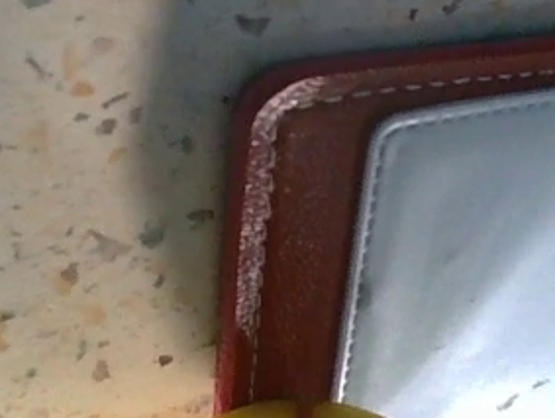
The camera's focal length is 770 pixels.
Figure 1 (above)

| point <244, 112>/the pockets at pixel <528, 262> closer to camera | point <244, 112> |
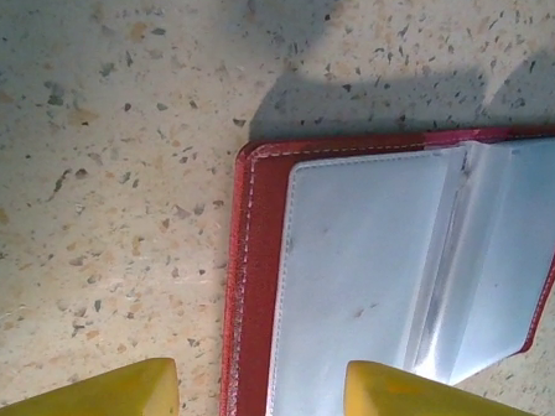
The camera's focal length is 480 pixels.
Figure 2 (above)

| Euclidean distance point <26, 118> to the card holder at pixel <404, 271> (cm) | 11.1 |
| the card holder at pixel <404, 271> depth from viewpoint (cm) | 14.8 |
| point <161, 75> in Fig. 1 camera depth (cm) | 6.4 |
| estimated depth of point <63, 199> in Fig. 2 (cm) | 9.5 |
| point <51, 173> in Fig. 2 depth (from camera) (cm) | 9.2 |
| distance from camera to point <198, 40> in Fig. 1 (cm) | 6.4 |
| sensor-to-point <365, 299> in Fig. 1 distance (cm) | 8.6 |
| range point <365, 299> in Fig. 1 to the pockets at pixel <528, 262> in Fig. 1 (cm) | 2.4 |
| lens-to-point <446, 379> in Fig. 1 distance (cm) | 10.1 |
